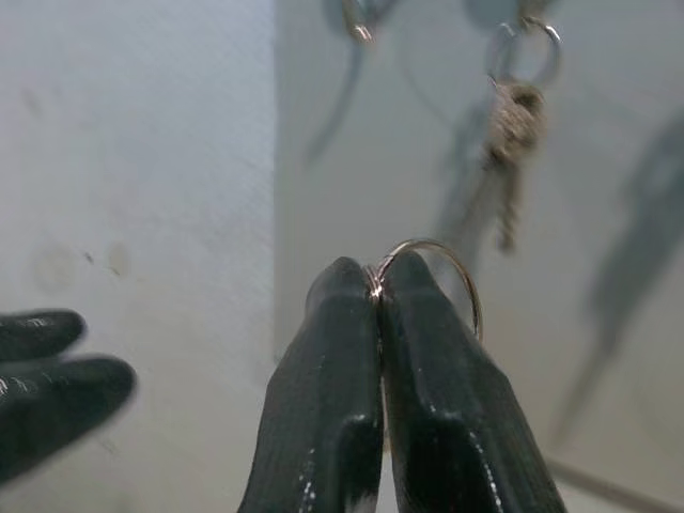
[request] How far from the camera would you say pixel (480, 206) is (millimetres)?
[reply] around 162 millimetres
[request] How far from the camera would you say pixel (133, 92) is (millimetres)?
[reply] around 264 millimetres
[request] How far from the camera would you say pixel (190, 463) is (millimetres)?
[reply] around 336 millimetres
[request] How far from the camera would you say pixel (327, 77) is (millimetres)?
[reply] around 186 millimetres
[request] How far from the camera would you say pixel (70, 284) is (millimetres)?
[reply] around 373 millimetres
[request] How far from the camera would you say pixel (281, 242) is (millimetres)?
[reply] around 228 millimetres
